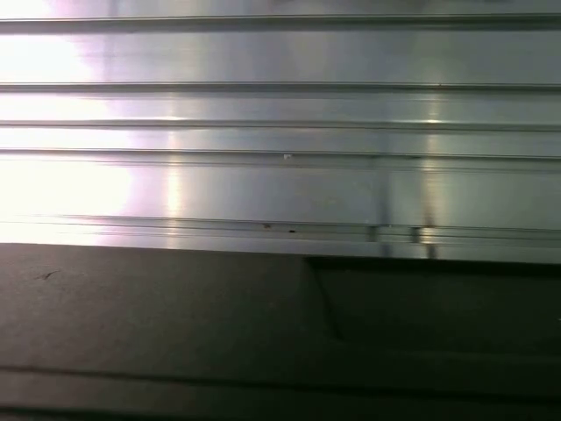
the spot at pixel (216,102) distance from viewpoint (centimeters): 19.6
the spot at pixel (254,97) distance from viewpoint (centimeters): 19.4
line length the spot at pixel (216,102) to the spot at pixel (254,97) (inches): 0.9
